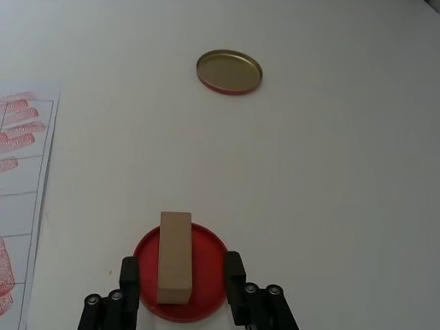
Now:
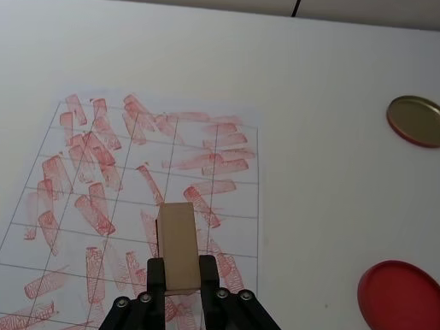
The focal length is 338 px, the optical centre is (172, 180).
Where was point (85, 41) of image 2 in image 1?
out of view
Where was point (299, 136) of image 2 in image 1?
[99, 102]
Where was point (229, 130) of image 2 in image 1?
[19, 107]
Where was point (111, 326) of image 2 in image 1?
on the gripper
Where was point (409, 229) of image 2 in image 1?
[210, 175]
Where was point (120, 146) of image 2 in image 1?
out of view
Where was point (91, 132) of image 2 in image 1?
out of view
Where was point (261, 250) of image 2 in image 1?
[38, 225]
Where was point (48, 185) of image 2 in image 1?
out of view
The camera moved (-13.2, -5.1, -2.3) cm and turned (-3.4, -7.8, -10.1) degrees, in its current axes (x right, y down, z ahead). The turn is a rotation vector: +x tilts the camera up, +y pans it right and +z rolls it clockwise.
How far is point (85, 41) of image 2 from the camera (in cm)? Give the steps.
Same point in image 1: out of view, so can't triangulate
Estimated depth ≈ 38.1 cm
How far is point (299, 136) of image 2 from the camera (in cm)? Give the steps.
Same point in image 1: (99, 102)
Lens distortion: small
With the camera's turn undone = (99, 102) rotated by (3.4, 7.8, 10.1) degrees = (161, 75)
Parallax in x = 161 - 299 = -138 px
Pixels from centre = 161 - 172 = -11 px
Depth = (focal length · move right - pixels from centre · move ahead) / parallax = (338 · (-13.2) - (-11) · (-2.3)) / (-138) = (-4461.6 - 25.3) / (-138) = -4486.9 / (-138) = 32.5 cm
